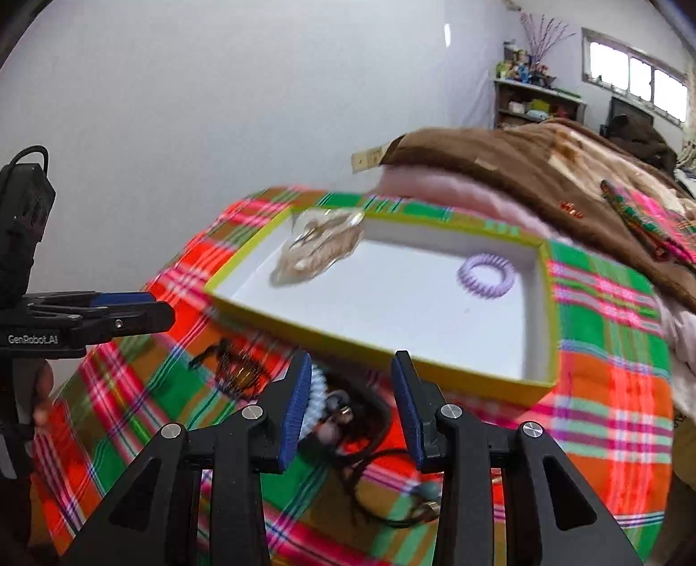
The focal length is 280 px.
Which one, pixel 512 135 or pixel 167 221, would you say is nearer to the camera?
pixel 512 135

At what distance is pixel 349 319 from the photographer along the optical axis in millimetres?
219

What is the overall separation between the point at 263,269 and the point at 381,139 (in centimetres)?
116.6

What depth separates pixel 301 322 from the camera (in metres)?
0.22

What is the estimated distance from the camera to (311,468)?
138 mm

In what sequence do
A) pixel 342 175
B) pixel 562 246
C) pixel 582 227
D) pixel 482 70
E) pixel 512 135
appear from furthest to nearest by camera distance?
1. pixel 482 70
2. pixel 342 175
3. pixel 512 135
4. pixel 582 227
5. pixel 562 246

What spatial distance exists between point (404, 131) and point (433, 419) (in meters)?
1.47

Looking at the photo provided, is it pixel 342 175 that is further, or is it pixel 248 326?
pixel 342 175

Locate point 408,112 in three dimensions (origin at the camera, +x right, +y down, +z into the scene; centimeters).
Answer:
(30.8, -87.8, 120.6)

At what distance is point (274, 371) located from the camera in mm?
193

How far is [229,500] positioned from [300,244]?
0.753ft

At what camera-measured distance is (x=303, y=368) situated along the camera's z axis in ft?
0.34

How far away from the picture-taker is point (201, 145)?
0.73 metres

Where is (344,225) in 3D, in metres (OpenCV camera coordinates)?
(-0.003, -0.053, 0.256)

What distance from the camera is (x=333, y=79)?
0.89m

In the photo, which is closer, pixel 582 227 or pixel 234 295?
pixel 234 295

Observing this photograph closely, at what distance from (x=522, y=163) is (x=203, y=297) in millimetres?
567

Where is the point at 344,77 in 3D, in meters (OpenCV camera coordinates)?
(-0.013, -0.842, 0.908)

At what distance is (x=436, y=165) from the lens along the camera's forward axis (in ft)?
1.46

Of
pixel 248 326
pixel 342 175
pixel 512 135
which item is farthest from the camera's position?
pixel 342 175

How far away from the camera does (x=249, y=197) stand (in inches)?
16.86

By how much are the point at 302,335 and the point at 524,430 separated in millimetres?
152

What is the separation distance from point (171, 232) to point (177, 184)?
16.7cm
